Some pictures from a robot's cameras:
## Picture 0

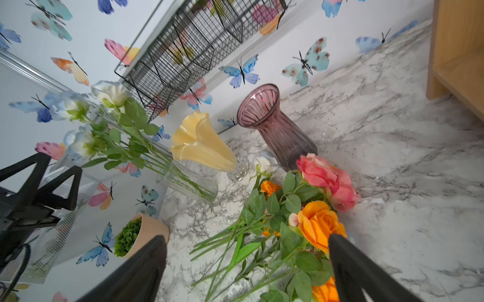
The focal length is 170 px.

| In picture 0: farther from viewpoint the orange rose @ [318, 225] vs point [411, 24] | point [411, 24] |
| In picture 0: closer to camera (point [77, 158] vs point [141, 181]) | point [77, 158] |
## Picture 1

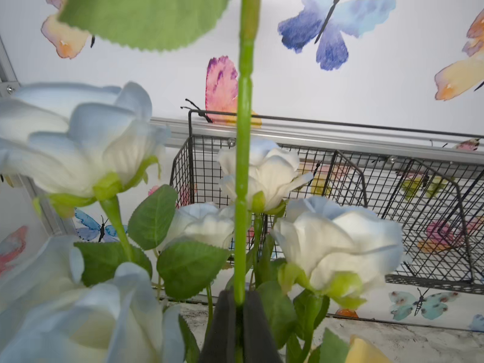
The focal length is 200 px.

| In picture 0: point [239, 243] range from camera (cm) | 43.4 |
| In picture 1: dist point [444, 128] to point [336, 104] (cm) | 16.8 |
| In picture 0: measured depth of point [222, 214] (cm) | 54.0 |
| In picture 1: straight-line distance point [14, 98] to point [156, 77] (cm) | 24.5 |
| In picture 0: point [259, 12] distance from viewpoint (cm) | 45.7 |
